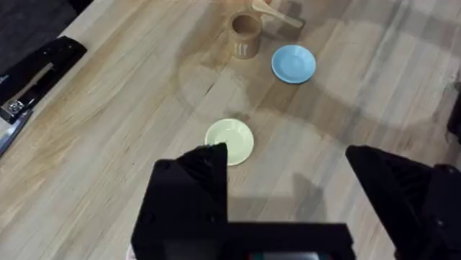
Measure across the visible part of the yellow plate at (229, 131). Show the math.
Actual size ≈ 7.9 cm
Opposite edges: (214, 123), (249, 156)
Apparent size = √((249 - 214)² + (156 - 123)²) = 48 px
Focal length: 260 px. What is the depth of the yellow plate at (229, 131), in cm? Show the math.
Distance from the camera = focal length · actual size / apparent size = 260 · 7.9 / 48 = 42.8 cm
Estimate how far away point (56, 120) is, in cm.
45.2
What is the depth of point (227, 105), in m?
0.458
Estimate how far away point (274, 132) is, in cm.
44.0
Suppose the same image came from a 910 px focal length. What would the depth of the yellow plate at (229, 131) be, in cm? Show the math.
Distance from the camera = focal length · actual size / apparent size = 910 · 7.9 / 48 = 149.8 cm
